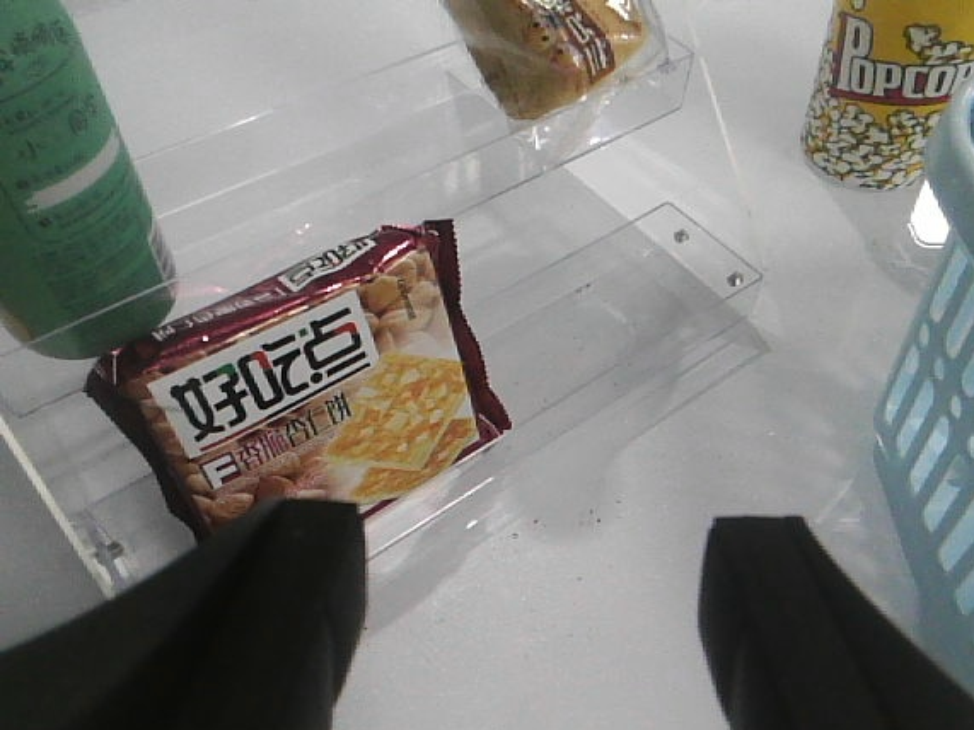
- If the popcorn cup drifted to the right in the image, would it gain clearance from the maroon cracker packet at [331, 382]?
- yes
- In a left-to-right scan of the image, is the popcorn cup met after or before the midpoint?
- after
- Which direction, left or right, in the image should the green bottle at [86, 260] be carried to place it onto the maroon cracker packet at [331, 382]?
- right
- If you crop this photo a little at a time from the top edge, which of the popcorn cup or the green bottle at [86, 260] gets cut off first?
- the popcorn cup
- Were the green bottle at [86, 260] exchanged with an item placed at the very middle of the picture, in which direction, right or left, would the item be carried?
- left
